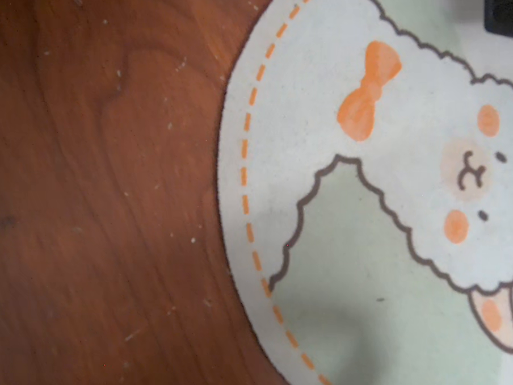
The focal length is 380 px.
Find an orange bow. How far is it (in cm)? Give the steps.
Position in the image: (356, 117)
Opposite edges: (348, 135), (389, 45)
Apparent size = √((389 − 348)² + (135 − 45)²) = 99 px
True size ≈ 3.6 cm
Distance = focal length × true size ÷ apparent size = 380 × 3.6 ÷ 99 = 13.8 cm
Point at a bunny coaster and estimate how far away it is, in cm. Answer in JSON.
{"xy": [438, 242], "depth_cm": 13.0}
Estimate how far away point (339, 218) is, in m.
0.122
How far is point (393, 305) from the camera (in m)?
0.123
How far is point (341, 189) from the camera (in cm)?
12.4
